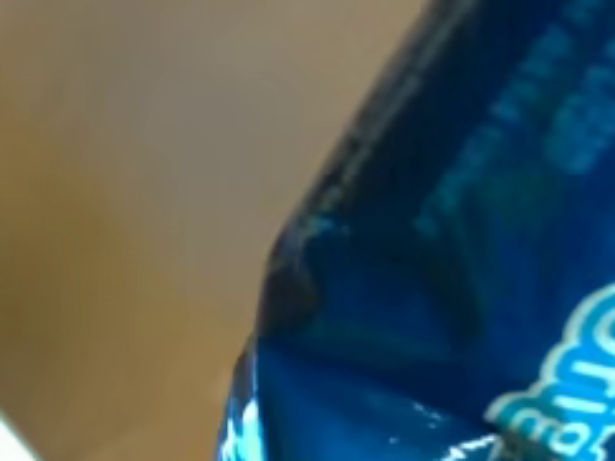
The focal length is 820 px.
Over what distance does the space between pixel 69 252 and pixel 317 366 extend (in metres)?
0.21

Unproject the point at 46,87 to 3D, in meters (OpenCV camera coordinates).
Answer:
(-0.076, -0.041, 0.248)

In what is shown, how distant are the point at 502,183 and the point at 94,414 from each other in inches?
10.32

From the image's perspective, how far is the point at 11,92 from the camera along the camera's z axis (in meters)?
0.25

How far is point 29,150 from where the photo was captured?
25.8 cm

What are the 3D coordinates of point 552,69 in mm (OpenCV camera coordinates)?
(20, -13, 67)

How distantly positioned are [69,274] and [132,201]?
3.8 centimetres

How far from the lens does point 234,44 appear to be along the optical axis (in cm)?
23.3

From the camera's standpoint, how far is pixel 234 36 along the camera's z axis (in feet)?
0.76

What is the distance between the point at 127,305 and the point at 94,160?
52 millimetres

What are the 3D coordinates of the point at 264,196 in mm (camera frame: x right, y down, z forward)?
(-13, -10, 253)

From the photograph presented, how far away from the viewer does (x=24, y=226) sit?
271 mm

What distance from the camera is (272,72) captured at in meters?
0.23

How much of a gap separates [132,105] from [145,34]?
0.02m

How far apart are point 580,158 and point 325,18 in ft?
0.55

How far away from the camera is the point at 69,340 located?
29.0cm

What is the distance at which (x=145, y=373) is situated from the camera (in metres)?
0.29

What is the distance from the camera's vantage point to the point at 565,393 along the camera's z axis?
0.250ft

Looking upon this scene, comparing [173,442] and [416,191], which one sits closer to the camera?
[416,191]
